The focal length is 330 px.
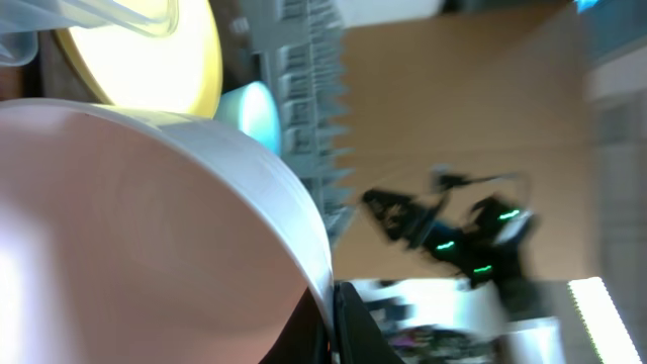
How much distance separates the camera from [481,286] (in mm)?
456

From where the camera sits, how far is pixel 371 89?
1030mm

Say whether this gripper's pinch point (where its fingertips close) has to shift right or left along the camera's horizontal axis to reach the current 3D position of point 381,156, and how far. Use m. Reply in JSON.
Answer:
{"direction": "right", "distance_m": 0.177}

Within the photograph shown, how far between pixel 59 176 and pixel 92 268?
38 mm

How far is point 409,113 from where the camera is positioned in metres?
1.016

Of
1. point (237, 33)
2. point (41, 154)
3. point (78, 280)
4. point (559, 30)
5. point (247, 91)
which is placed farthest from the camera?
point (559, 30)

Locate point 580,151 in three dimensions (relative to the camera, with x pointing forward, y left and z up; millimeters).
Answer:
(942, -739, 91)

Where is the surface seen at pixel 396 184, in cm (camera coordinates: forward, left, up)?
(104.0, -22.3, -0.6)

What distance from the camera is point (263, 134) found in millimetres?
451

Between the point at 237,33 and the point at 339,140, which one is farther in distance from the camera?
the point at 339,140

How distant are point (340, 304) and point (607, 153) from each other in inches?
103.02

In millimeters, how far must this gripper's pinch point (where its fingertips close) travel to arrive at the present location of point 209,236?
59

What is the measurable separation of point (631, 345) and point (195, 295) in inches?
118.01

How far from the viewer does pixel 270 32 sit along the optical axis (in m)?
0.470

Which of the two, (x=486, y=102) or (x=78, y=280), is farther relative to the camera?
(x=486, y=102)

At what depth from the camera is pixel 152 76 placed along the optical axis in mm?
285

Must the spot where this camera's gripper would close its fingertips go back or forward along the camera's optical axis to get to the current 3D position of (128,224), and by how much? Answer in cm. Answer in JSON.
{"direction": "forward", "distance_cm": 2.8}

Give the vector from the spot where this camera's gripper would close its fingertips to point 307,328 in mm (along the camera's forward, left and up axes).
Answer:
(-29, 3, 4)

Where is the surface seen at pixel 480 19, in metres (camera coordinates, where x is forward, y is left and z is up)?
(0.962, -0.457, 0.482)

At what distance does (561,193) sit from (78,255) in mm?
1150

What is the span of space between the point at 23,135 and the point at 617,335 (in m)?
3.002

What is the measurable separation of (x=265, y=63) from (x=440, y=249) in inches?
14.44

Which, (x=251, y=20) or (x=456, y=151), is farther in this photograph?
(x=456, y=151)

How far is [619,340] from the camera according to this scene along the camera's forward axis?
211.4cm

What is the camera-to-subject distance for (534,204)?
975mm

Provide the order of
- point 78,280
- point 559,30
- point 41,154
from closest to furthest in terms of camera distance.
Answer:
point 41,154
point 78,280
point 559,30

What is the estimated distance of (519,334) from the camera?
0.447 meters
